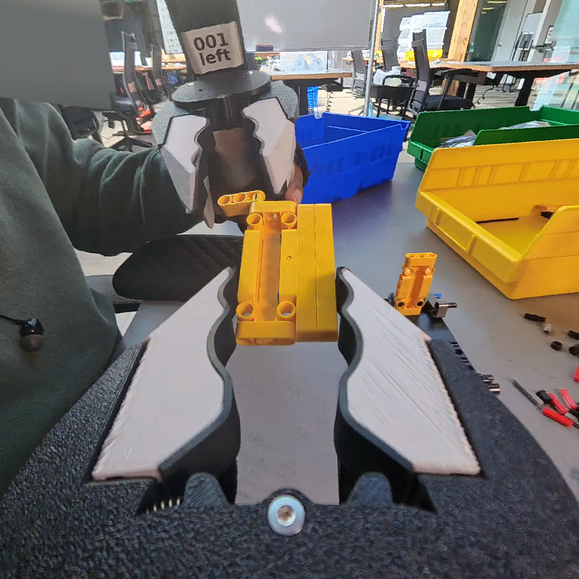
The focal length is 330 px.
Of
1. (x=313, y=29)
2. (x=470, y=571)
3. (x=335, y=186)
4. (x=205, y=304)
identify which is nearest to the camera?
(x=470, y=571)

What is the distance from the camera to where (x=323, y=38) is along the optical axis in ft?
7.101

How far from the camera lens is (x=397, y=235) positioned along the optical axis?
1.515 feet

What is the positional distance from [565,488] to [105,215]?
43.2 centimetres

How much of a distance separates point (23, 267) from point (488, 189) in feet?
1.761

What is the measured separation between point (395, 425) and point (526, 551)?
27 millimetres

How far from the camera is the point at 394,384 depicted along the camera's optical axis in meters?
0.079

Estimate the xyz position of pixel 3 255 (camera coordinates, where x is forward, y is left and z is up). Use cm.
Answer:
(22.0, 19.0, 2.2)

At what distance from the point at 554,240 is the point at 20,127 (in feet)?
1.615

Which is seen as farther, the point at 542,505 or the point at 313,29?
the point at 313,29

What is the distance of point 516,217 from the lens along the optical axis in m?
0.486

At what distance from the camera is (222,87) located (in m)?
0.242

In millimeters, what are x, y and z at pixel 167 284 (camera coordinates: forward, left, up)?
(348, 129, 4)

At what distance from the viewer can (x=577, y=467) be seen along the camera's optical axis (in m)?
0.195

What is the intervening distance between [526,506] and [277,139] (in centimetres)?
18.8

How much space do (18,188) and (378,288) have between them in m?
0.332

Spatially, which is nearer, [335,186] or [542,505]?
[542,505]

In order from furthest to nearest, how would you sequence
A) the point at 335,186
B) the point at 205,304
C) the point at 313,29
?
the point at 313,29 > the point at 335,186 > the point at 205,304

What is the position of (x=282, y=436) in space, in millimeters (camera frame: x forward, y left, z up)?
(219, 4, -100)

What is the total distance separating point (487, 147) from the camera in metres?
0.442

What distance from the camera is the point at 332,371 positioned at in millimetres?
264

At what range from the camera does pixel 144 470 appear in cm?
6.0
